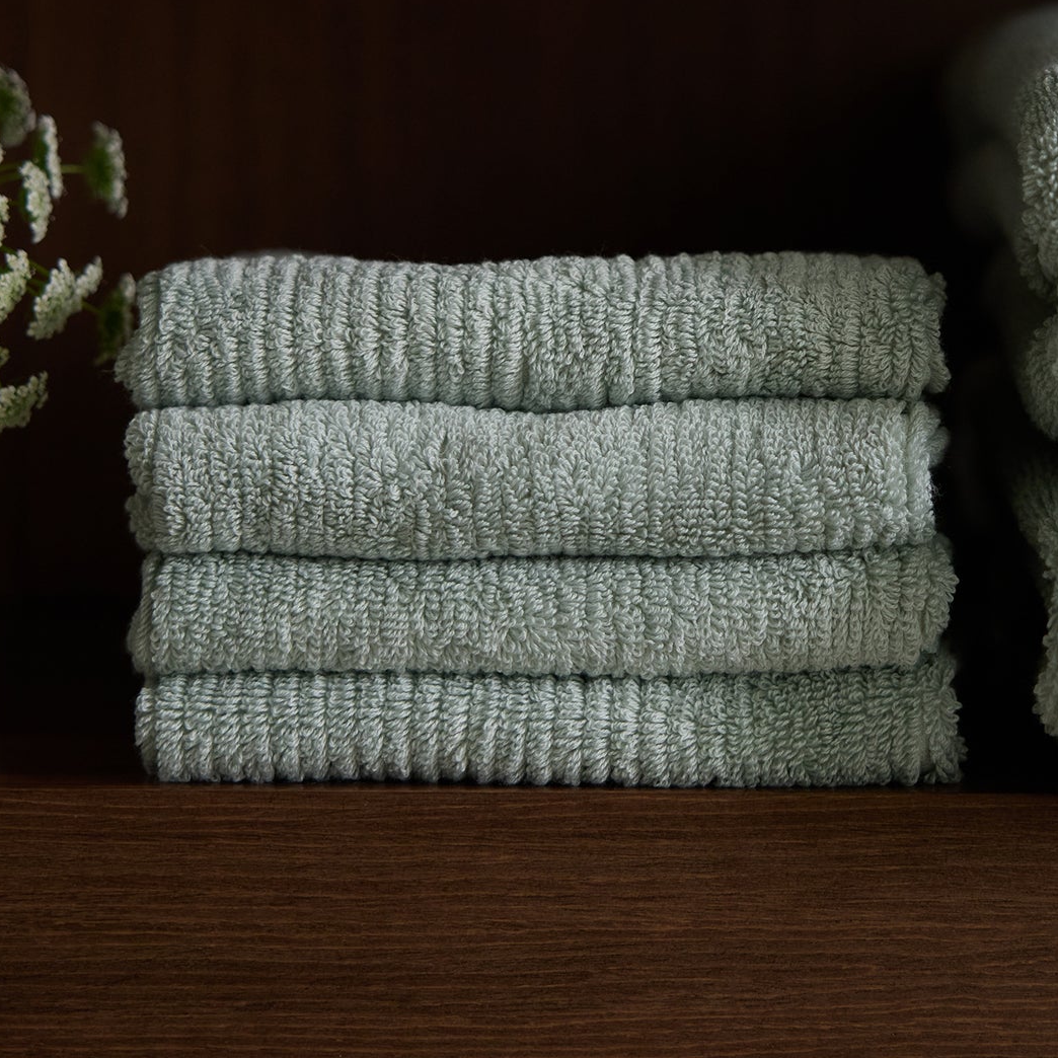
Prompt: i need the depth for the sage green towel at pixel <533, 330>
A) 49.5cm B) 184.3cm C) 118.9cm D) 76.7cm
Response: A

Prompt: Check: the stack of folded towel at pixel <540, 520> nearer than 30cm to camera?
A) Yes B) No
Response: B

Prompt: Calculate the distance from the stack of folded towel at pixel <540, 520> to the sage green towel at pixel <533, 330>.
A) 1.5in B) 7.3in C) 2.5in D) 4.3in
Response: A

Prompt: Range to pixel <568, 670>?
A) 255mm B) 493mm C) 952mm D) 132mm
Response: B

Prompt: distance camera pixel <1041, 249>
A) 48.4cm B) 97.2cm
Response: A

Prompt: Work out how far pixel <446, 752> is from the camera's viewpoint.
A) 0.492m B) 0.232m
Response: A

